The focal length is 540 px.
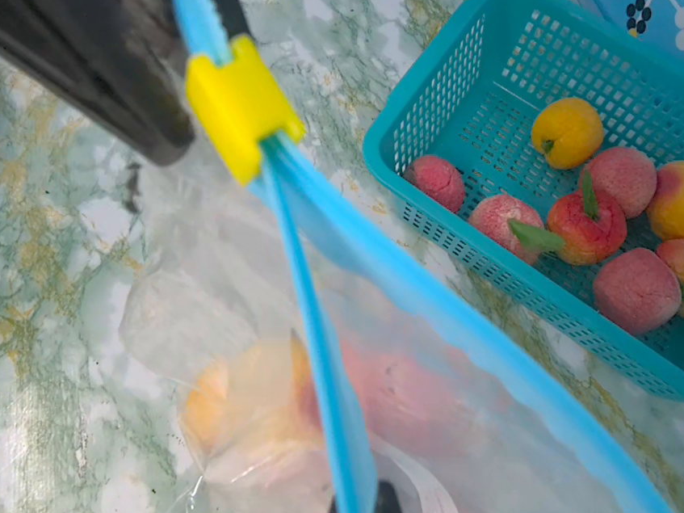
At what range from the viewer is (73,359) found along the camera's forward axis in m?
0.44

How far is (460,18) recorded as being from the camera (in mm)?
484

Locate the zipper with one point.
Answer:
(321, 387)

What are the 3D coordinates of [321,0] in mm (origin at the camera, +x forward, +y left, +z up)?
(614, 22, 283)

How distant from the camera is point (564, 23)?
0.50 meters

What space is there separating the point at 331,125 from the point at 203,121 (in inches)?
19.36

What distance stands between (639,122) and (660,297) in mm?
176

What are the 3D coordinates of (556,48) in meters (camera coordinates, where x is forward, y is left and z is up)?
(0.526, -0.214, 0.195)

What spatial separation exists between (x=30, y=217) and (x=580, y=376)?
501mm

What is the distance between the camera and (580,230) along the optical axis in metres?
0.48

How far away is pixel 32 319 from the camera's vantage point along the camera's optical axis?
0.45m

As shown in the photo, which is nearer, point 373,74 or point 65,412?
point 65,412

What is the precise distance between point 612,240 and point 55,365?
0.47 metres

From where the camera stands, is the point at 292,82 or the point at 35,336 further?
the point at 292,82

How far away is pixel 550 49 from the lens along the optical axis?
52.9cm

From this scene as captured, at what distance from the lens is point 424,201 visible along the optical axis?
16.93 inches

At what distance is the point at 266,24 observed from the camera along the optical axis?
1.936 ft

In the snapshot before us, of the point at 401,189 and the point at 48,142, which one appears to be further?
the point at 48,142
